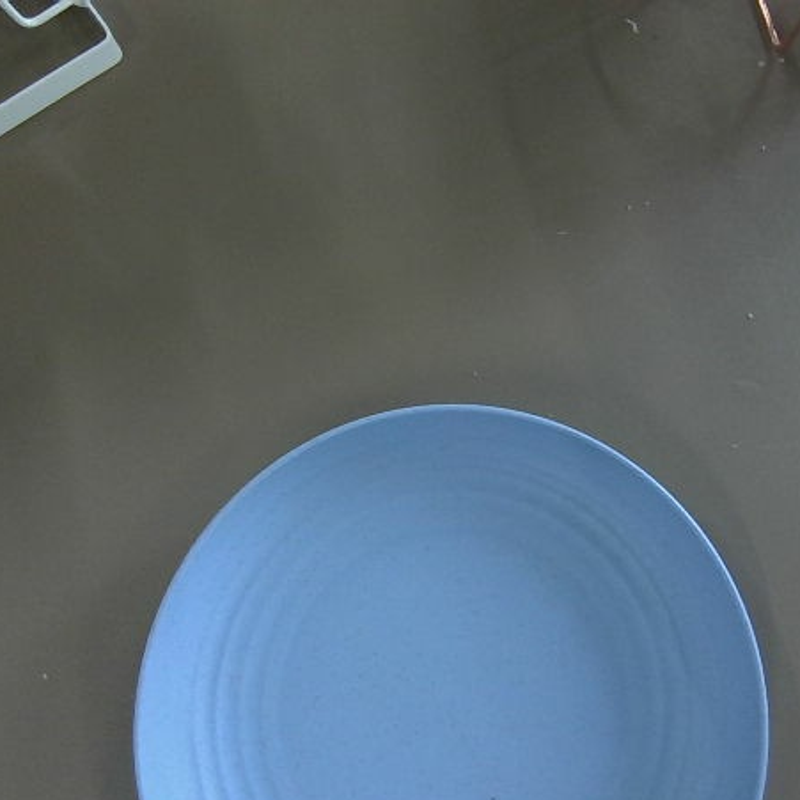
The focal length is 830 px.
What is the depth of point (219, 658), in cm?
31.0
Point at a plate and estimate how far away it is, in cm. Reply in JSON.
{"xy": [454, 634], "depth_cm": 32.4}
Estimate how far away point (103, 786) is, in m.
0.310
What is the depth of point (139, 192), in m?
0.349
